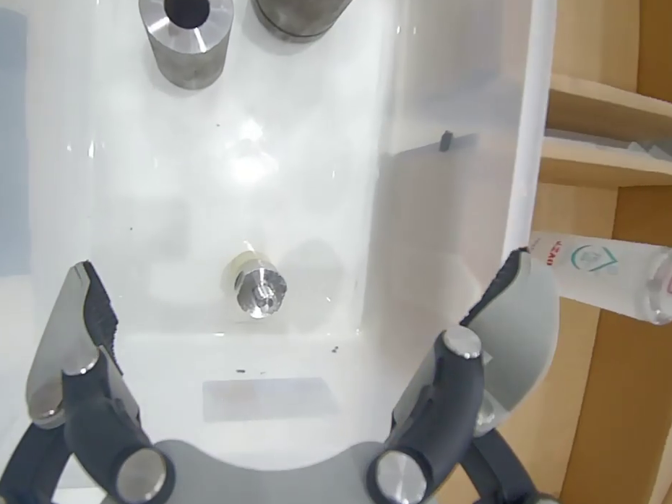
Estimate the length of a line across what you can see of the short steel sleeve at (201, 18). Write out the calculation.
True size ≈ 3.7 cm
Endpoints: (147, 37), (233, 8)
Size in pixels = √((233 − 147)² + (37 − 8)²) = 91 px
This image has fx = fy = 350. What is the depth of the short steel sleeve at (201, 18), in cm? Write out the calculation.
Distance from the camera = focal length × true size ÷ size in pixels = 350 × 3.7 ÷ 91 = 14.2 cm
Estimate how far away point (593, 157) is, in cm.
17.3
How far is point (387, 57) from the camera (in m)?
0.21
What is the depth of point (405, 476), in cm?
5.5
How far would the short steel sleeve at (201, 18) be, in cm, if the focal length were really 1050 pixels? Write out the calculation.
Distance from the camera = focal length × true size ÷ size in pixels = 1050 × 3.7 ÷ 91 = 42.7 cm
